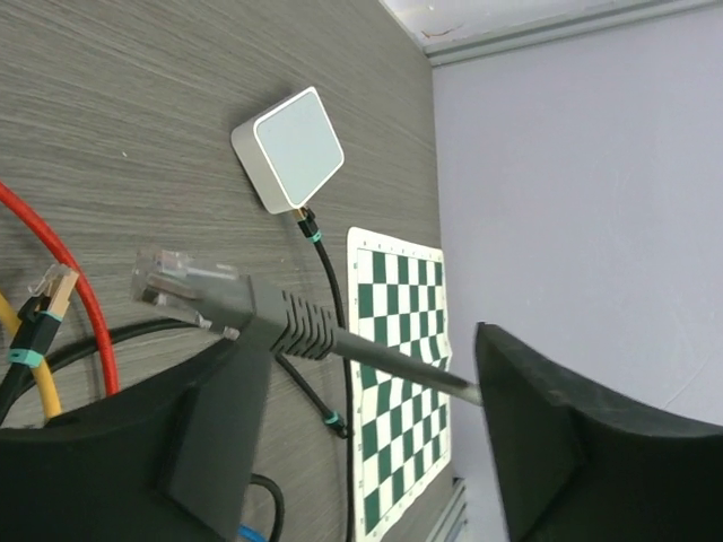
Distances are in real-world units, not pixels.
the spot at pixel (548,164) / the spot at pixel (407,492) distance:
21 inches
Euclidean the spot at pixel (695,57)–the spot at pixel (564,162):
9 inches
the spot at pixel (407,492) z-depth:
24 inches
the spot at pixel (715,176) camera distance:
26 inches
extra depth of the spot at pixel (548,164) over the spot at pixel (83,286):
20 inches
